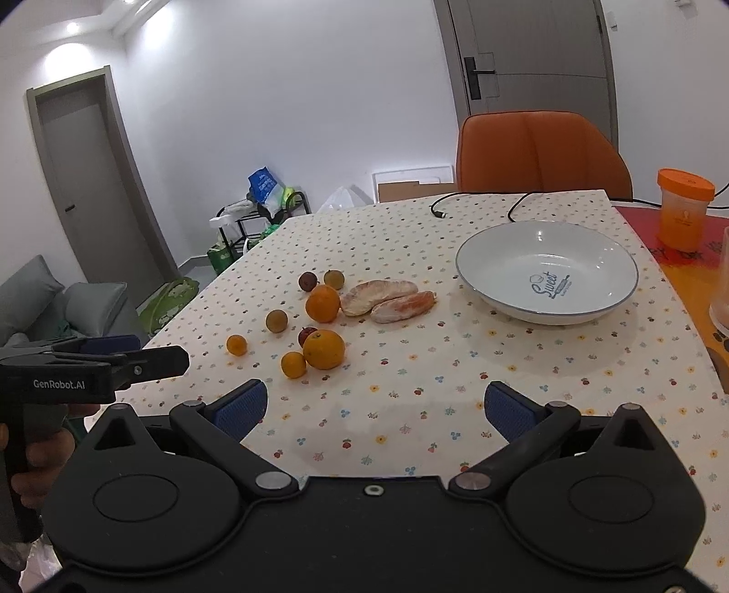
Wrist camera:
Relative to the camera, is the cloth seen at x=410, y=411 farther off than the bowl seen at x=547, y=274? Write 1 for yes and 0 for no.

0

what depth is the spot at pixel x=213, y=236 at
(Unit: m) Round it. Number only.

2.51

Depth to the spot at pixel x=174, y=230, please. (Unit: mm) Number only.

2557

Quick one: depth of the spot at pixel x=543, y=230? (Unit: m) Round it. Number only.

0.40

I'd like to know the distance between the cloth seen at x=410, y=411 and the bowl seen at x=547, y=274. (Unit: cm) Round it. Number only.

24

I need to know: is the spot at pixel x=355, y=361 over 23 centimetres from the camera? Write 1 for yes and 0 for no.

1

